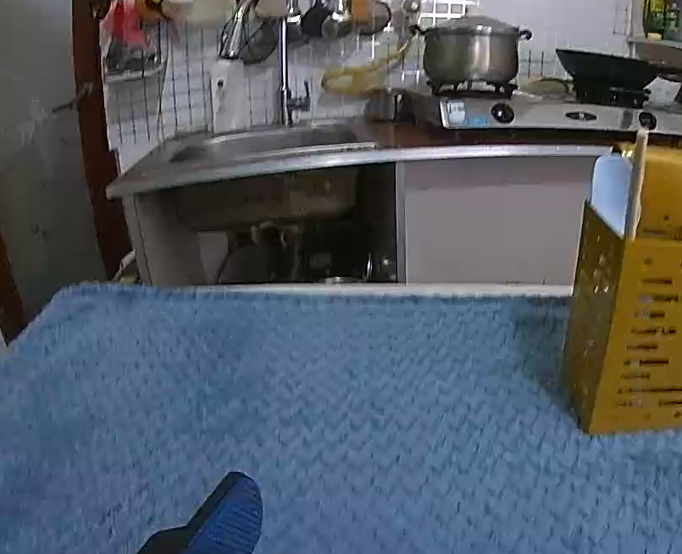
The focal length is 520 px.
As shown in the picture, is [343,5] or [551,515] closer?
[551,515]

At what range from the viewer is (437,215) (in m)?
1.152

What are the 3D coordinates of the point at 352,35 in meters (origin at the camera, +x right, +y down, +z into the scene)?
(-0.001, -0.706, 1.426)

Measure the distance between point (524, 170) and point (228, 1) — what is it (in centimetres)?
91.2

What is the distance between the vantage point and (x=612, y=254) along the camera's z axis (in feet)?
0.816

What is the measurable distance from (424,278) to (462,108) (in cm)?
40.3

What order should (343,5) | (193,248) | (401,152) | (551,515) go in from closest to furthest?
(551,515), (401,152), (343,5), (193,248)

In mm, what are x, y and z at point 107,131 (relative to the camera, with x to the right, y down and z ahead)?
(-756, -459, 1494)

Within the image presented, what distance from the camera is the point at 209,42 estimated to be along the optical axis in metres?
1.419

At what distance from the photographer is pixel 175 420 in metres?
0.334

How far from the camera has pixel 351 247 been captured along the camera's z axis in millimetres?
1577

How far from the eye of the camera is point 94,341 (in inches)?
17.30

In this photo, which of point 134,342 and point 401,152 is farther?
point 401,152

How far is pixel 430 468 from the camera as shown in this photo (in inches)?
10.79

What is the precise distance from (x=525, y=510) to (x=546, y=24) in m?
1.675

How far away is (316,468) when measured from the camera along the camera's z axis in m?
0.284

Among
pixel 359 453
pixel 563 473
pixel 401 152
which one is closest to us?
pixel 563 473

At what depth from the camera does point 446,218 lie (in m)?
1.159

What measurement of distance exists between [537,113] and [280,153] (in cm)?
58.3

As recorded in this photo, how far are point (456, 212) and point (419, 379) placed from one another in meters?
0.857

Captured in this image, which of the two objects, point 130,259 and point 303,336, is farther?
point 130,259

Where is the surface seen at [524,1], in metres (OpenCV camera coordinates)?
(0.533, -0.910, 1.452)

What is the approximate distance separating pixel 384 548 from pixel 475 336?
0.205m
